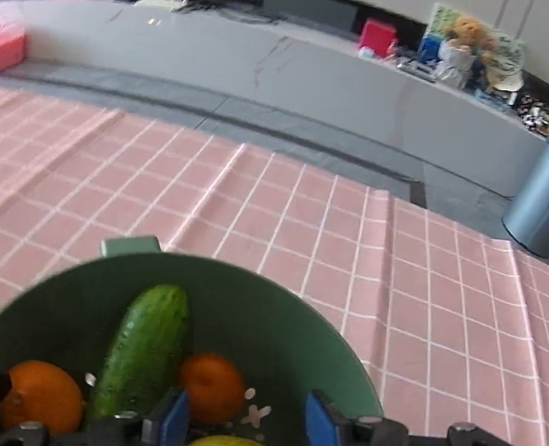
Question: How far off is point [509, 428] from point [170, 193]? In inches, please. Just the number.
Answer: 14.3

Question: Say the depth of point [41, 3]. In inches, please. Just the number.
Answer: 61.0

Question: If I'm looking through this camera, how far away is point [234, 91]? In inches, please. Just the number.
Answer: 64.5

